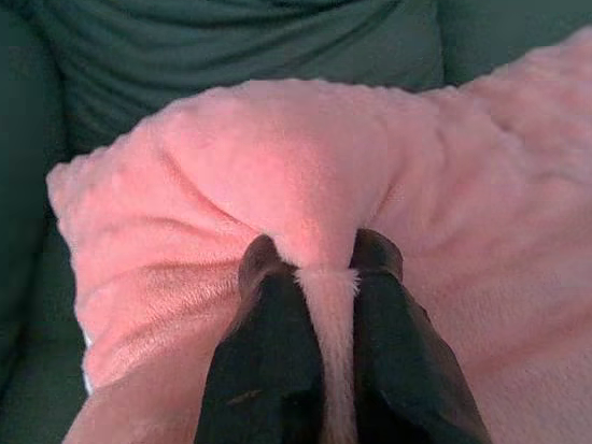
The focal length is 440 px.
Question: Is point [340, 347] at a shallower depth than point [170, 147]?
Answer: Yes

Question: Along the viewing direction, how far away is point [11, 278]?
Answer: 30.3cm

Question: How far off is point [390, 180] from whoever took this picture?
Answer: 11.5cm

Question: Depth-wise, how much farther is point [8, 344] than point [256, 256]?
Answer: 19.1cm

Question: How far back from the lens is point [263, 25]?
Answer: 45.1cm

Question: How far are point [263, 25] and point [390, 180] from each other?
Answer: 39.1cm

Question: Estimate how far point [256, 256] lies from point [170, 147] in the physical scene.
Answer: 4.6cm

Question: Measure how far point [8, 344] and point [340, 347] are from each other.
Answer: 29.9cm

